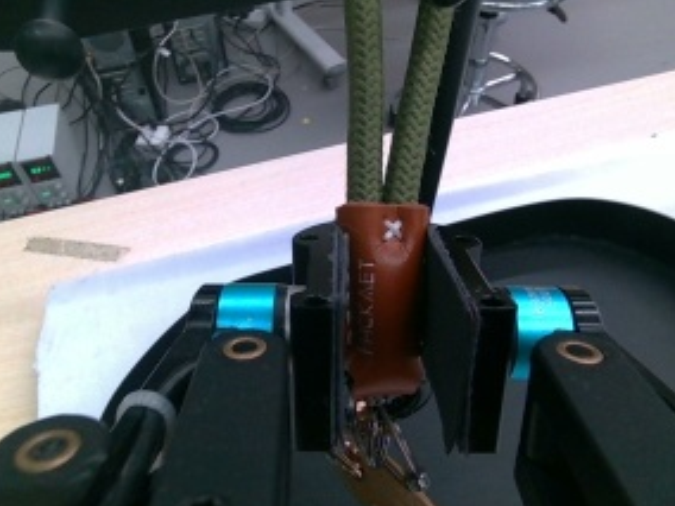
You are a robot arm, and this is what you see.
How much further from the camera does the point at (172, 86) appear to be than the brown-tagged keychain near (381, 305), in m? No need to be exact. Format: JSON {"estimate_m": 1.56}
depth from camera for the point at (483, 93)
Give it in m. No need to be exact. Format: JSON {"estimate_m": 1.47}
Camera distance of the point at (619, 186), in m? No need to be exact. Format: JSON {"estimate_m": 0.33}
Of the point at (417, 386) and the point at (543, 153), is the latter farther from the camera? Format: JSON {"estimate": true}
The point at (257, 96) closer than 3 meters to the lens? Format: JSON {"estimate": true}
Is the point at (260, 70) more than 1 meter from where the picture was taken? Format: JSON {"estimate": true}
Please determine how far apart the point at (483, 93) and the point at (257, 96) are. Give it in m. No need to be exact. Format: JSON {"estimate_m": 0.68}
